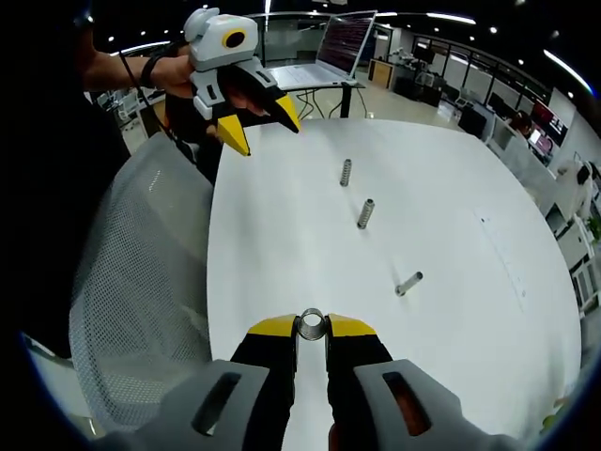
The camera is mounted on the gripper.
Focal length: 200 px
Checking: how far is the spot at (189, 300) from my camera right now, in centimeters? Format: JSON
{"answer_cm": 28.0}
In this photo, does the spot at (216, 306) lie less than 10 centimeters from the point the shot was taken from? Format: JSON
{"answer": false}
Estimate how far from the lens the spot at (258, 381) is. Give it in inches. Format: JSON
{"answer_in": 1.9}
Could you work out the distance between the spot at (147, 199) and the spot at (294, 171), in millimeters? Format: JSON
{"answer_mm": 289}
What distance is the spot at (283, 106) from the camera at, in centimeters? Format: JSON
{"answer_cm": 19.6}
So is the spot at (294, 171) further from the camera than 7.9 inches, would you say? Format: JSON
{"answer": true}
